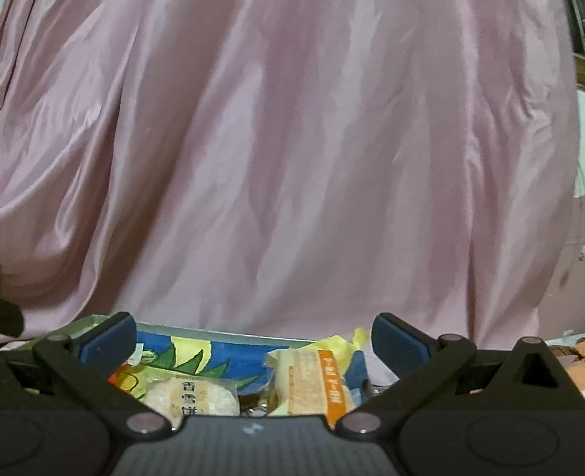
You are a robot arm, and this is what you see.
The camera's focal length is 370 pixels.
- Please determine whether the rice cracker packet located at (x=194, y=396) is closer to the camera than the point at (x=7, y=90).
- Yes
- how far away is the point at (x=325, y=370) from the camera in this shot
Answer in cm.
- I'd estimate 26.9 centimeters.
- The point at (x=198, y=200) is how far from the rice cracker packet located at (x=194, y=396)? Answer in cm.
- Best guess: 32.5 centimeters.
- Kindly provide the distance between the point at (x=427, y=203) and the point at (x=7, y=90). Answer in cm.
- Around 65.4 centimeters.
